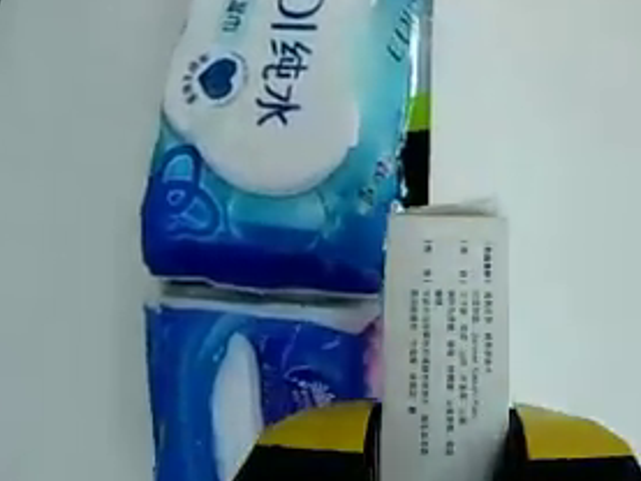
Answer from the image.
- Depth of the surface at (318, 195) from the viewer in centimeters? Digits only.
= 15.8
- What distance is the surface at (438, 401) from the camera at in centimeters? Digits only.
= 9.3
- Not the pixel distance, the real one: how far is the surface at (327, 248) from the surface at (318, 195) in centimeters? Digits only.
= 1.9
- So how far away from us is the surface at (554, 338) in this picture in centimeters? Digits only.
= 19.6
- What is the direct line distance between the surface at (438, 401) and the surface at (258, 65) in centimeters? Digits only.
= 12.3
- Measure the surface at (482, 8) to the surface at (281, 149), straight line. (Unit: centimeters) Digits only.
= 14.9
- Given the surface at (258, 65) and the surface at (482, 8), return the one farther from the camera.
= surface at (482, 8)
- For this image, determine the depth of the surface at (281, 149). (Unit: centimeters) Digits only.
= 15.4
